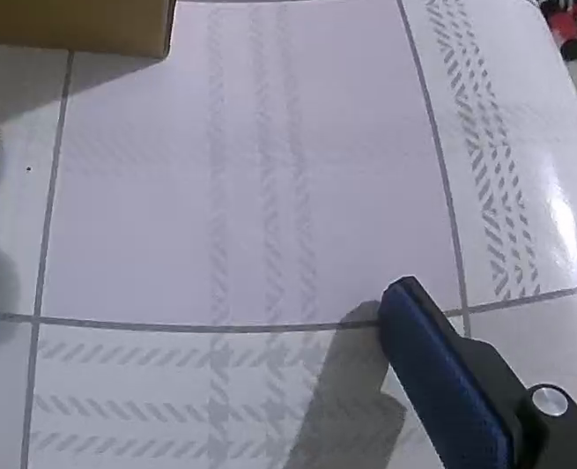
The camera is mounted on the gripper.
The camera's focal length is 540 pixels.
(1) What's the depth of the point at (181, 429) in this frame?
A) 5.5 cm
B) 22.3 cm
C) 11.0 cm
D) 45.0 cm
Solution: C
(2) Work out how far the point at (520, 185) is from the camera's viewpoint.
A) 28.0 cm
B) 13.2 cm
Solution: B
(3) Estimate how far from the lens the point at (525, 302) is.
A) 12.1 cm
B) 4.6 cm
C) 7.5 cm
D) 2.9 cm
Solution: A
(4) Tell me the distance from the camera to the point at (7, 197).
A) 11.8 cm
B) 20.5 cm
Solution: A
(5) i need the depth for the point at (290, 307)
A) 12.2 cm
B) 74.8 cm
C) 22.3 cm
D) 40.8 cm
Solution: A
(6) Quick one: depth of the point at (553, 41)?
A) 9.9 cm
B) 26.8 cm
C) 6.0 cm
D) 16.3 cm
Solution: D
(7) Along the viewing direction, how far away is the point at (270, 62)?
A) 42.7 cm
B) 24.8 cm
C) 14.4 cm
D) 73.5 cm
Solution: C
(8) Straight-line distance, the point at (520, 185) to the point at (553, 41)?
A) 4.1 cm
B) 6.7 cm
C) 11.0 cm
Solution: B
